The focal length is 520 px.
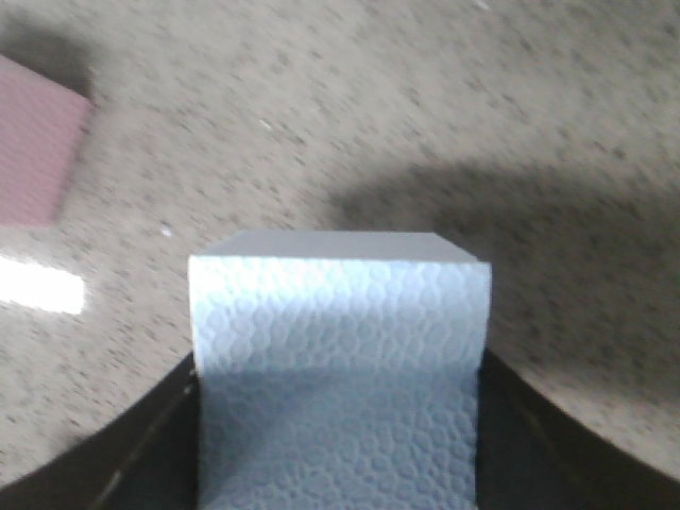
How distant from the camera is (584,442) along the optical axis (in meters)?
0.077

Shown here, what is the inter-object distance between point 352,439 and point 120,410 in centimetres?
16.0

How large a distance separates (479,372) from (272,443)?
0.044m

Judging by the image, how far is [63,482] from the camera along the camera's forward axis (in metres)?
0.068

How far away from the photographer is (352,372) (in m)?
0.105

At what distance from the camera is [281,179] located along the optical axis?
0.668 ft

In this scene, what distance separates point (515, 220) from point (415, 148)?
0.043 metres

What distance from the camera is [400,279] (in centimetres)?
10.2

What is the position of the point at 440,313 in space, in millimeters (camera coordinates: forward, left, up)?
(103, -20, -14)

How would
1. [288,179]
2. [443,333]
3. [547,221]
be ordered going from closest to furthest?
1. [443,333]
2. [547,221]
3. [288,179]

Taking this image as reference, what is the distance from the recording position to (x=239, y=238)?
0.437 ft

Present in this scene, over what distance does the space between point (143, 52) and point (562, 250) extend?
18.1 cm

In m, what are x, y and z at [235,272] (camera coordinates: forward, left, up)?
(0.104, 0.020, -0.006)

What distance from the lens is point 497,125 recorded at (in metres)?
0.181

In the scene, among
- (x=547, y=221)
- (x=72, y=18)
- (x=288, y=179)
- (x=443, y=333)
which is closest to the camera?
(x=443, y=333)

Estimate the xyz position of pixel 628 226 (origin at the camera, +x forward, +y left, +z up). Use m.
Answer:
(0.171, -0.094, 0.005)

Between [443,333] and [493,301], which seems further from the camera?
[493,301]

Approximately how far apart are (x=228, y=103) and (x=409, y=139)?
0.074 metres

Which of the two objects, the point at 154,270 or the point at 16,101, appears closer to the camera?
the point at 16,101

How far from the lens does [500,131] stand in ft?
0.593

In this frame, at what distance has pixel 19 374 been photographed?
24.4cm

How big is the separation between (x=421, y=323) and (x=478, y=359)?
0.043ft

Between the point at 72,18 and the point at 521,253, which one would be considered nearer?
the point at 521,253
